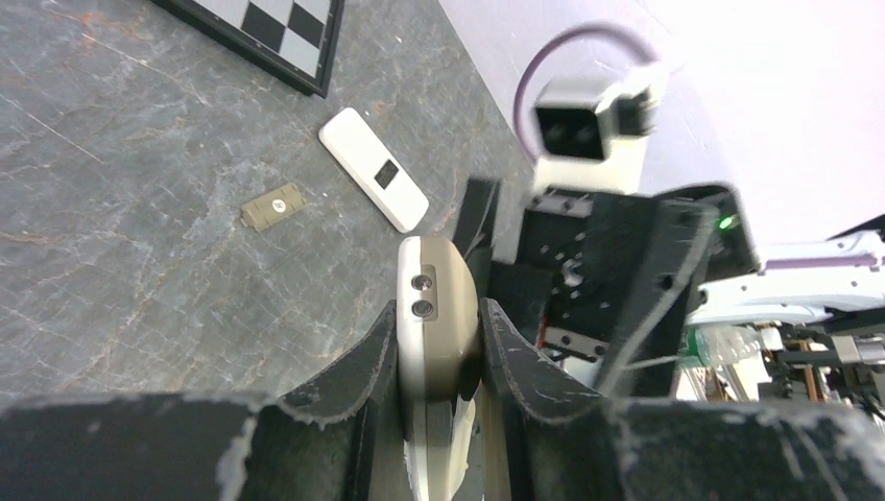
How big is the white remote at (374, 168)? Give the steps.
Real span ~ 13.4 cm
Edge pixels: (332, 118), (419, 221)
Span in pixels = sqrt((419 - 332)**2 + (221 - 118)**2) = 135 px
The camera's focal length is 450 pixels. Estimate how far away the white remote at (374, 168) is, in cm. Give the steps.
Distance = focal length * real span / span in pixels = 450 * 13.4 / 135 = 44.7 cm
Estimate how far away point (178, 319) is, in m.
0.30
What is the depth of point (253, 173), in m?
0.37
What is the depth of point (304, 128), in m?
0.42
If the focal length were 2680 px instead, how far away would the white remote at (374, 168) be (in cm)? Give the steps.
Distance = focal length * real span / span in pixels = 2680 * 13.4 / 135 = 266.0 cm
